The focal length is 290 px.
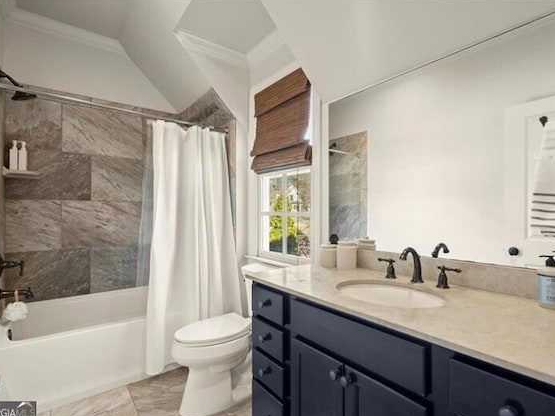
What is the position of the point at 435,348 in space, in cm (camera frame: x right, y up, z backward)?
(39, -35, -68)

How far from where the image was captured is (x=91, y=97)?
8.84ft

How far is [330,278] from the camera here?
127 centimetres

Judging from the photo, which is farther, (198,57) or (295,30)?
(198,57)

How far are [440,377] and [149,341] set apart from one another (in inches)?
76.7

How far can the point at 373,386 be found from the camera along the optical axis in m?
0.81

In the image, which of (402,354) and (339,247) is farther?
(339,247)

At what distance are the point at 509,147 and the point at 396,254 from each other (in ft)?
2.02

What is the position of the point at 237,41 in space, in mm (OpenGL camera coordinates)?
(-291, 1237, -2151)

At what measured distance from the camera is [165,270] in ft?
6.97

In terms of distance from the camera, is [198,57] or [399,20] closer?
[399,20]

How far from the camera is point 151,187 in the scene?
7.32ft

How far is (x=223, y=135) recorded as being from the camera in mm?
2424

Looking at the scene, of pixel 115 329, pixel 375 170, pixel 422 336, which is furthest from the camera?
pixel 115 329

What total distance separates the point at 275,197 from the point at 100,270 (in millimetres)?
1747

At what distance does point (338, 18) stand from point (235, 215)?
62.5 inches

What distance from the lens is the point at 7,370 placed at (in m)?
1.69

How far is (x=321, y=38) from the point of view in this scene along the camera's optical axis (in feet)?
4.70

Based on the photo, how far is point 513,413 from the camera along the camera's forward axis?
541 mm

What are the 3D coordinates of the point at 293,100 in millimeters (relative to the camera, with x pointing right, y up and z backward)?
(112, 716, -1905)

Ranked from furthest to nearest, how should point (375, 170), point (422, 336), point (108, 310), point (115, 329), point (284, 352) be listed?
1. point (108, 310)
2. point (115, 329)
3. point (375, 170)
4. point (284, 352)
5. point (422, 336)

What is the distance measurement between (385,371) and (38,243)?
2776 mm

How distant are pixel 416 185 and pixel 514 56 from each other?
569 millimetres
